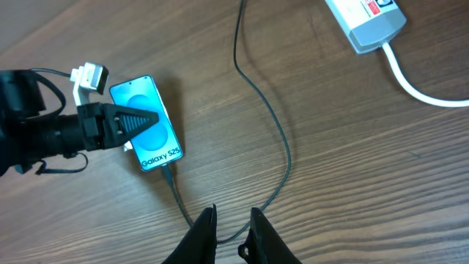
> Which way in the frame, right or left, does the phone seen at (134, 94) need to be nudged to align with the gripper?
right
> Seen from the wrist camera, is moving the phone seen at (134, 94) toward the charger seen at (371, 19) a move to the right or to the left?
right
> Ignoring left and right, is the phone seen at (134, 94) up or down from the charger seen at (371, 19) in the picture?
down
